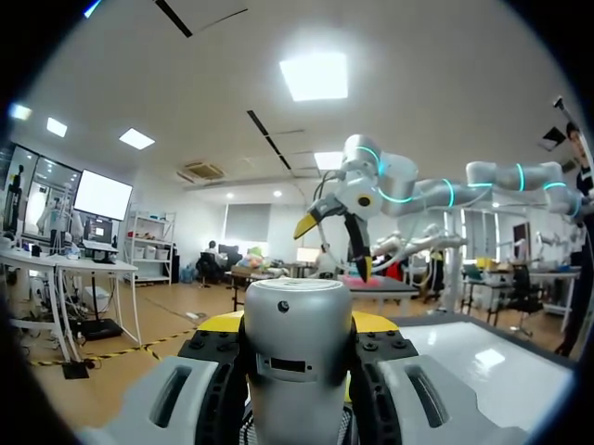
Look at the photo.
Which is further off, the spot at column 278, row 148 or the probe at pixel column 298, row 333?
A. the spot at column 278, row 148 B. the probe at pixel column 298, row 333
A
Which is further off, the spot at column 445, row 306 or the spot at column 139, row 172?
A. the spot at column 445, row 306 B. the spot at column 139, row 172
B
Which is further off, the spot at column 450, row 169 or the spot at column 342, row 109?
A. the spot at column 450, row 169 B. the spot at column 342, row 109
A
